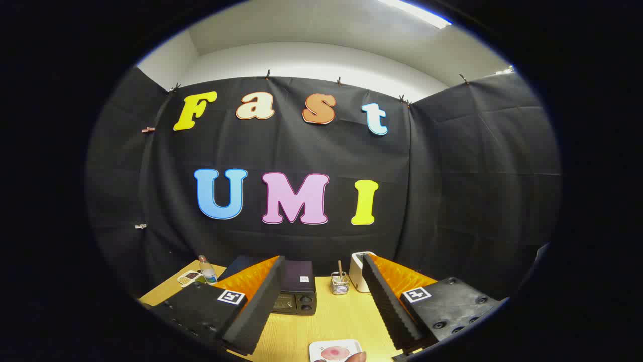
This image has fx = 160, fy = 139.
Input: Estimate the distance between the camera and point [429, 192]. Round it.
Output: 0.94m
Input: Point to a dark toaster oven, then give the depth in m.
Output: [296, 289], 0.44m
